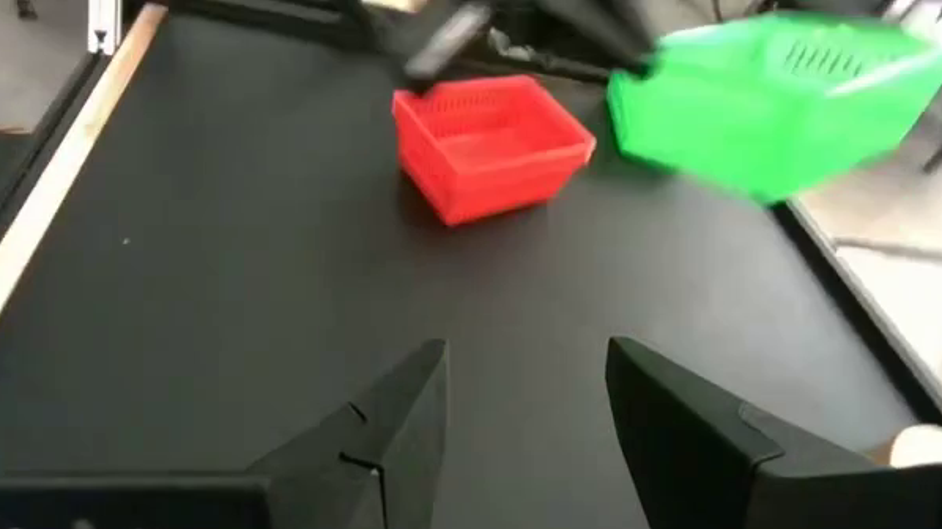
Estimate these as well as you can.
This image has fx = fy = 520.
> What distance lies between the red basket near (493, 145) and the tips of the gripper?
0.438 m
